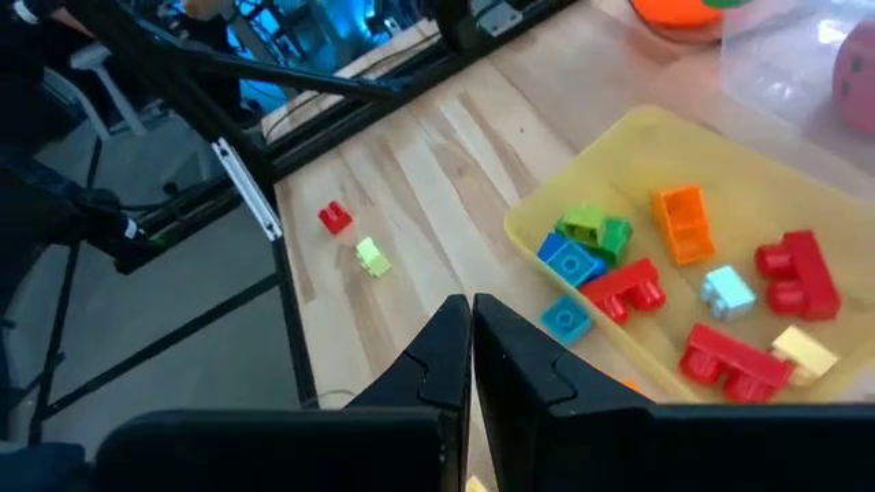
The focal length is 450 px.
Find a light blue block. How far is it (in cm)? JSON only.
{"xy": [728, 294], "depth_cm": 34.0}
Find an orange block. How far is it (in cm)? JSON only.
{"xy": [676, 202], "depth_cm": 37.9}
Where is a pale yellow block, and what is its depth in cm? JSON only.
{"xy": [797, 349], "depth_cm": 30.4}
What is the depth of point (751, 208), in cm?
39.8
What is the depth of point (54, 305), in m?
2.210
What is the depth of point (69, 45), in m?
1.712
